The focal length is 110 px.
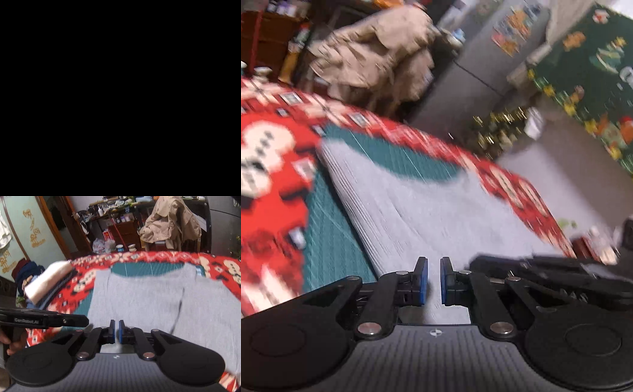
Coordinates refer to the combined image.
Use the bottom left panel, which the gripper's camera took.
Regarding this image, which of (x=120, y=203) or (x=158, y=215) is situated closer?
(x=158, y=215)

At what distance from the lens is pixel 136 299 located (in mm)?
217

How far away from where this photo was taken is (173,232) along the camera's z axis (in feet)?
2.291

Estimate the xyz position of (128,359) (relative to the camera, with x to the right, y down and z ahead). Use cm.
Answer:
(0.7, 3.3, 5.1)

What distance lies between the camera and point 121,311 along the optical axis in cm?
20.5

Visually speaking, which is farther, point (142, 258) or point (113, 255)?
point (113, 255)

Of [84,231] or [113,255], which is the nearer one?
[113,255]

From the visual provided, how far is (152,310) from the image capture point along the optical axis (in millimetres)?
183

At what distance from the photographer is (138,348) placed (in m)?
0.061

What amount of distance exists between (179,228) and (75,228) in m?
2.417

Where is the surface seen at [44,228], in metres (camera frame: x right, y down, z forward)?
(-1.183, -1.125, 1.343)

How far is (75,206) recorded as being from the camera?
6.134ft

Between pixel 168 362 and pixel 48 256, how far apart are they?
2.000 meters

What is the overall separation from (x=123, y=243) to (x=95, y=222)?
3.337 ft

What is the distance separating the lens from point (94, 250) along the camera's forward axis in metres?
2.093

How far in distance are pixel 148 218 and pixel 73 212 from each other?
1.564 metres

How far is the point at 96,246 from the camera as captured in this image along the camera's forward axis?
2.061m
